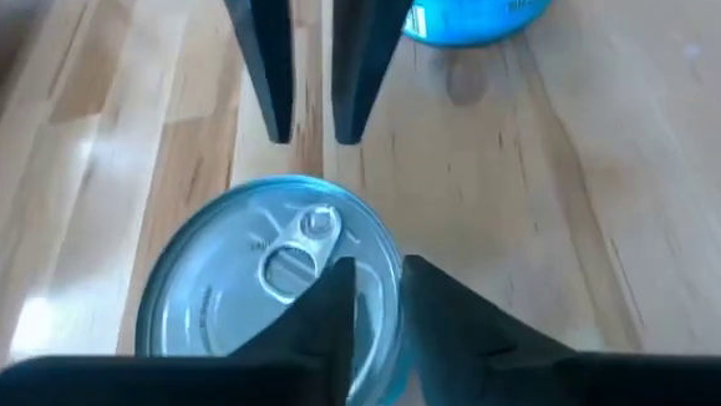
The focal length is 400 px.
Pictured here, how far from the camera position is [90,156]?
211 mm

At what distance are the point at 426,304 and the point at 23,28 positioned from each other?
0.359 meters

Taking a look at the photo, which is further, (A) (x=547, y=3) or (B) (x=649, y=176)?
(A) (x=547, y=3)

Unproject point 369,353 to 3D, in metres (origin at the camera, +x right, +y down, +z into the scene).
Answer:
(0.002, 0.043, 0.114)

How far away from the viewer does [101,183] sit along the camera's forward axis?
201 mm

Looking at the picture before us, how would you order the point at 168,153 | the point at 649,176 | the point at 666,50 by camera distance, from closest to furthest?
the point at 649,176, the point at 666,50, the point at 168,153

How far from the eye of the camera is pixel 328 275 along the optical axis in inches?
3.56

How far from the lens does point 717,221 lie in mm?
136

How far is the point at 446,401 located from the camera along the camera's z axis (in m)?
0.073

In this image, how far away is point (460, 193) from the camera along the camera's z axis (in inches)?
6.25

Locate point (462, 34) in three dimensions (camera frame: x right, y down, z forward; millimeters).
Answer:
(45, -74, 179)

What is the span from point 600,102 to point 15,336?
268 mm

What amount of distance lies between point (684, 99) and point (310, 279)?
156 mm

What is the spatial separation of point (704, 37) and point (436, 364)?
0.595 ft

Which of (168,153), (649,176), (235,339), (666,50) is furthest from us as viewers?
(168,153)

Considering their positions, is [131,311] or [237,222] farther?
[131,311]

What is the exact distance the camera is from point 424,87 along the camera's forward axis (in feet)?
0.606

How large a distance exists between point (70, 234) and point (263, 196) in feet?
0.394

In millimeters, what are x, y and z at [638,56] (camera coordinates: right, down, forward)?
(115, -60, 169)

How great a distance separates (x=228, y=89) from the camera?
0.692 feet

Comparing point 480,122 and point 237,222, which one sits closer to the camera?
point 237,222

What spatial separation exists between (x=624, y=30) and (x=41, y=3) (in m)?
0.379

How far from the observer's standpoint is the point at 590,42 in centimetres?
17.7
